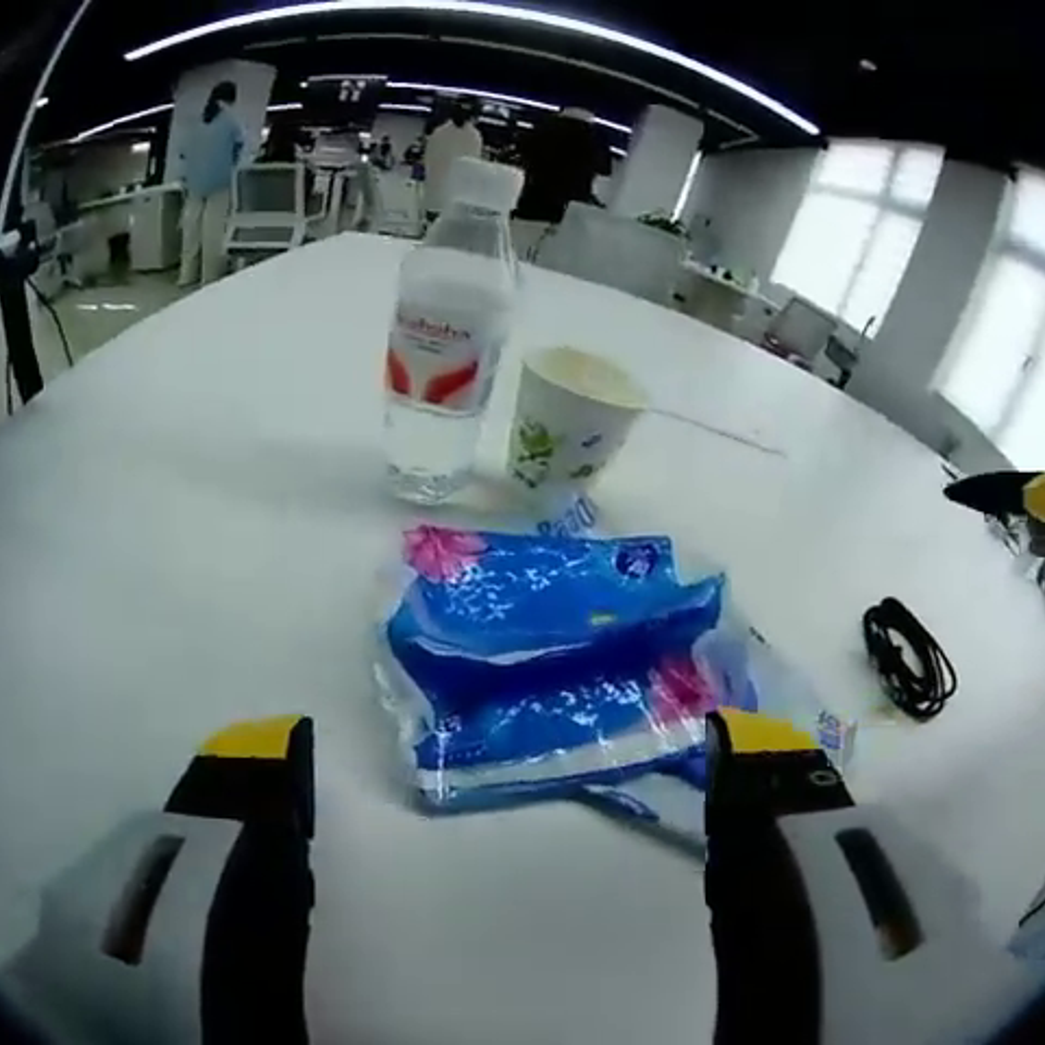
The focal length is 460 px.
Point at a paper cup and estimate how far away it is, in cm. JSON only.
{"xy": [571, 419], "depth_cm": 22.3}
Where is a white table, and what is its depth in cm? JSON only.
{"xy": [170, 523], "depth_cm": 19.3}
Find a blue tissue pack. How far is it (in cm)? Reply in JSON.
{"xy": [554, 654], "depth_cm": 15.2}
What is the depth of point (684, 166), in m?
4.09
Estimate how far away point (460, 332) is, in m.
0.18
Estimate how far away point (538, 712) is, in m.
0.15
